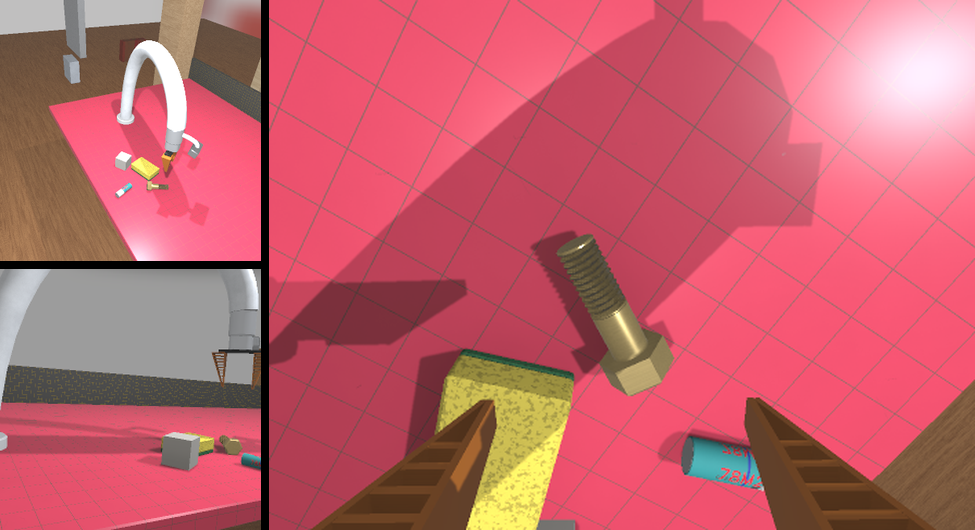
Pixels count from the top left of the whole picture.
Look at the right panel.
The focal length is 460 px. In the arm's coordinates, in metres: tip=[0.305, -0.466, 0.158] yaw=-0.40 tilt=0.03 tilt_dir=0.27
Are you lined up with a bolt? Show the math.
Bolt: pixel (615, 320)
Where the gripper would land: (613, 249)
Gap right in the image ~ 0.000 m
Gap up in the image ~ -0.028 m
Image right, in the arm's axes = (cos(yaw), sin(yaw)) = (cos(-0.40), sin(-0.40)) = (0.921, -0.389)
Image up, in the arm's axes = (-sin(yaw), cos(yaw)) = (0.389, 0.921)
Move = gap right * image right + gap up * image up = 0.000 * (0.921, -0.389) + (-0.028) * (0.389, 0.921) = (-0.011, -0.026) m
New position = tip + move = (0.305, -0.466) + (-0.011, -0.026) = (0.294, -0.492) m
Distance to move = sqrt((-0.011)**2 + (-0.026)**2) = 0.028 m
Lined up (within 0.02 m)? 0.028 >= 0.02, so no
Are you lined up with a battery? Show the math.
Battery: pixel (720, 462)
Where the gripper would land: (613, 249)
Gap right in the image ~ 0.057 m
Gap up in the image ~ -0.118 m
Image right, in the arm's axes = (cos(yaw), sin(yaw)) = (cos(-0.40), sin(-0.40)) = (0.921, -0.389)
Image up, in the arm's axes = (-sin(yaw), cos(yaw)) = (0.389, 0.921)
Move = gap right * image right + gap up * image up = 0.057 * (0.921, -0.389) + (-0.118) * (0.389, 0.921) = (0.007, -0.131) m
New position = tip + move = (0.305, -0.466) + (0.007, -0.131) = (0.312, -0.597) m
Distance to move = sqrt(0.007**2 + (-0.131)**2) = 0.131 m
Lined up (within 0.02 m)? 0.131 >= 0.02, so no
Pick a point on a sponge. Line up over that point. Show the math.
Sponge: pixel (518, 437)
Where the gripper would land: (613, 249)
Gap right in the image ~ -0.049 m
Gap up in the image ~ -0.089 m
Image right, in the arm's axes = (cos(yaw), sin(yaw)) = (cos(-0.40), sin(-0.40)) = (0.921, -0.389)
Image up, in the arm's axes = (-sin(yaw), cos(yaw)) = (0.389, 0.921)
Move = gap right * image right + gap up * image up = -0.049 * (0.921, -0.389) + (-0.089) * (0.389, 0.921) = (-0.080, -0.063) m
New position = tip + move = (0.305, -0.466) + (-0.080, -0.063) = (0.225, -0.529) m
Distance to move = sqrt((-0.080)**2 + (-0.063)**2) = 0.102 m
Lined up before moving (within 0.02 m)? 0.102 >= 0.02, so no
